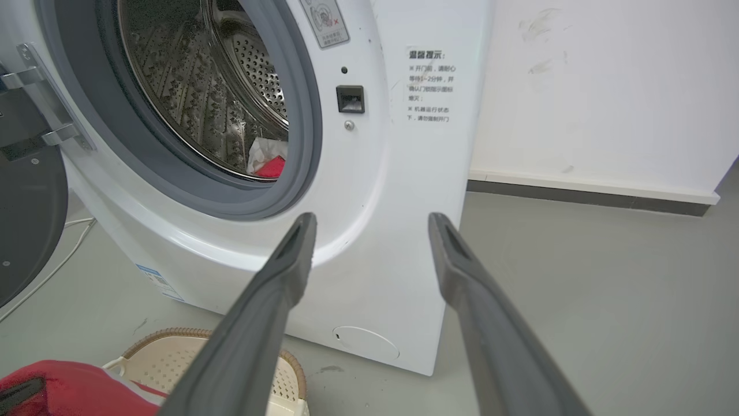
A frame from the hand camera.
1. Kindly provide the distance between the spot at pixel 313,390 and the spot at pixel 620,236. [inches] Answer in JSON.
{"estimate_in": 32.1}
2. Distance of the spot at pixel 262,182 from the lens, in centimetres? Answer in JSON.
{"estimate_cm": 43.4}
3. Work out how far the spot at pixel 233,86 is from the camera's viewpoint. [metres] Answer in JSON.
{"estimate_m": 0.695}
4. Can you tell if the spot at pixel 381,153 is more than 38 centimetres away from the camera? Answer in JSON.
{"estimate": false}
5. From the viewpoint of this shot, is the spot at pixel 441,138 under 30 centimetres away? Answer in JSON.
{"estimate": true}
